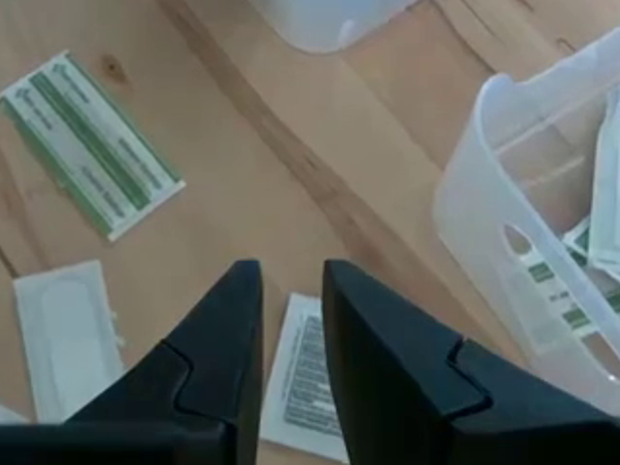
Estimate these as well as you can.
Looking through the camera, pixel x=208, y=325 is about 7.9 centimetres away.
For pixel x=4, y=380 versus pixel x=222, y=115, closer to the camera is pixel x=4, y=380.
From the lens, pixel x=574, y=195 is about 28.1 centimetres away.
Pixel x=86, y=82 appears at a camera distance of 27.4 centimetres.
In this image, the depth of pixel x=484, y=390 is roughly 6.7 centimetres.
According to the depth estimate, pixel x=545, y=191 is 28.0 centimetres from the camera.
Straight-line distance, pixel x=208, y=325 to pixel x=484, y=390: 3.3 centimetres.
